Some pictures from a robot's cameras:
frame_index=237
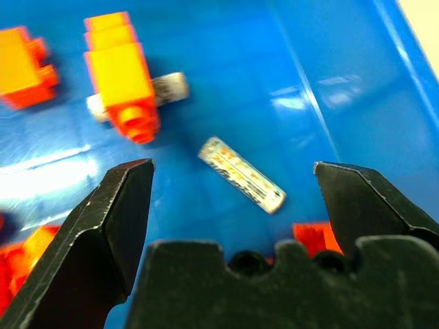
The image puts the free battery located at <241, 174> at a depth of five inches.
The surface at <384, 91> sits four inches from the camera.
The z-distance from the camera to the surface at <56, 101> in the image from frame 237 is five inches.
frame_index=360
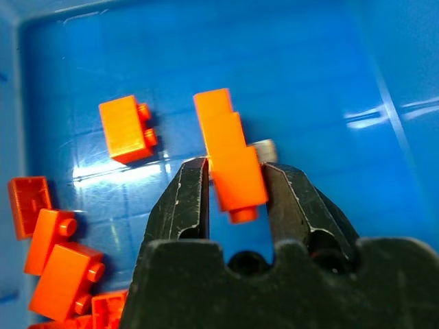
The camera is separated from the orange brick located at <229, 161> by four inches.
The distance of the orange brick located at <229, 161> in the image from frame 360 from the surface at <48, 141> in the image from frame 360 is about four inches.
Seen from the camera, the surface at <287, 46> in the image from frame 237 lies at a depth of six inches.
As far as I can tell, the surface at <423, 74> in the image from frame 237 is four inches from the camera.
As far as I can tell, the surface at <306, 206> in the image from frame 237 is six inches from the camera.
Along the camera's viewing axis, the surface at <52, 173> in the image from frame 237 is five inches out.
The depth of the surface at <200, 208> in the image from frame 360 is three inches.
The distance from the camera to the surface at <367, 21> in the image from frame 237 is four inches.
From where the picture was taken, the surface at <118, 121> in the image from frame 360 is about five inches away.
